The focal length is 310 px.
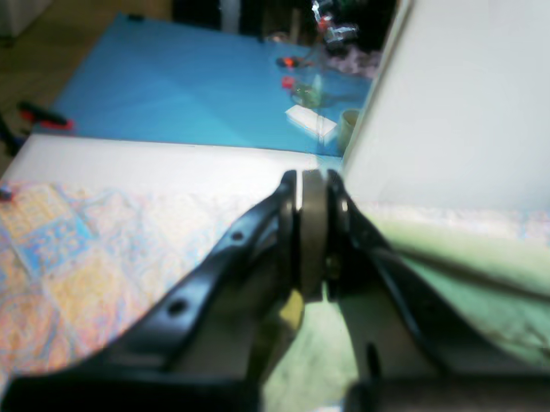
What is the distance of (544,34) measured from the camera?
415 mm

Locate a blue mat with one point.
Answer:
(179, 86)

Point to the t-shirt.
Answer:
(511, 285)

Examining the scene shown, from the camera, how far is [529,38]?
1.382 feet

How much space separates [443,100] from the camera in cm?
49.6

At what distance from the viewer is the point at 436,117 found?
518mm

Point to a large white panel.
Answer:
[511, 103]

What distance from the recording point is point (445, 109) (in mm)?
508

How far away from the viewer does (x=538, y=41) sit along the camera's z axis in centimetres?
42.3
